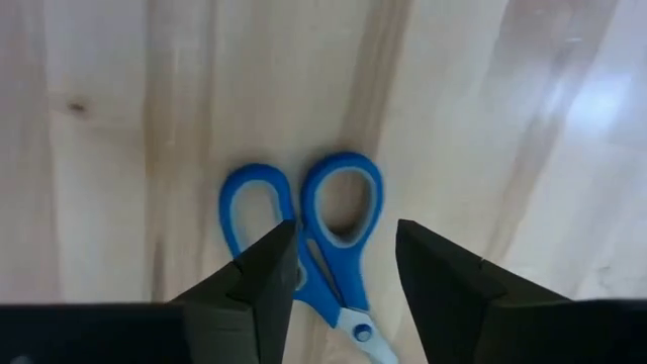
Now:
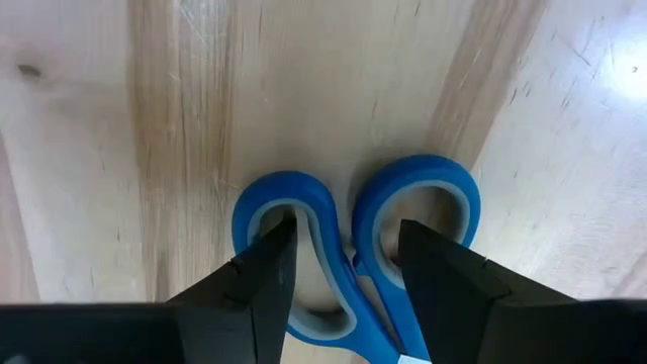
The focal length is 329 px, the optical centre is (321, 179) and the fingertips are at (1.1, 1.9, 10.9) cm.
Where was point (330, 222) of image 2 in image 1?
[286, 199]
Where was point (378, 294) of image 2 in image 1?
[321, 254]
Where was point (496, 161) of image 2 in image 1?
[390, 150]
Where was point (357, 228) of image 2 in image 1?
[306, 201]
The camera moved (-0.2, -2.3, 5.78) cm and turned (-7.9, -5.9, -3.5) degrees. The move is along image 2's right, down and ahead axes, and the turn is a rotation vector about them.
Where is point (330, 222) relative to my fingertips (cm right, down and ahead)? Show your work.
In image 1: (286, 199)
Lens distortion: small
Corrected for the turn = (286, 199) rotated by (7.9, 5.9, 3.5) degrees = (320, 152)
Shift in y = 152 − 222 = -70 px
Pixels from centre = 152 − 179 = -27 px
Depth = (focal length × move down − pixels from centre × move ahead) ÷ shift = (329 × (-2.3) − (-27) × 5.78) ÷ (-70) = (-756.7 − (-156.06)) ÷ (-70) = -600.64 ÷ (-70) = 8.6 cm
Right of the camera = (x − centre x) × depth ÷ focal length = (330 − 321) × 8.6 ÷ 329 = 0.2 cm
Down from the camera = (y − centre y) × depth ÷ focal length = (222 − 179) × 8.6 ÷ 329 = 1.1 cm
Offset = (right, down, depth) − fingertips = (0.2, 1.1, 8.6) − (1.1, 1.9, 10.9) = (-0.9, -0.8, -2.3) cm
Between the fingers? maybe
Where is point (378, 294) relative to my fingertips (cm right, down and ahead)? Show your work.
In image 1: (321, 254)
Lens distortion: small
Corrected for the turn = (321, 254) rotated by (7.9, 5.9, 3.5) degrees = (352, 209)
Shift in y = 209 − 294 = -85 px
Pixels from centre = 209 − 179 = 30 px
Depth = (focal length × move down − pixels from centre × move ahead) ÷ shift = (329 × (-2.3) − 30 × 5.78) ÷ (-85) = (-756.7 − 173.4) ÷ (-85) = -930.1 ÷ (-85) = 10.9 cm
Right of the camera = (x − centre x) × depth ÷ focal length = (378 − 321) × 10.9 ÷ 329 = 1.9 cm
Down from the camera = (y − centre y) × depth ÷ focal length = (294 − 179) × 10.9 ÷ 329 = 3.8 cm
Offset = (right, down, depth) − fingertips = (1.9, 3.8, 10.9) − (1.1, 1.9, 10.9) = (0.8, 1.9, 0.0) cm
Between the fingers? no
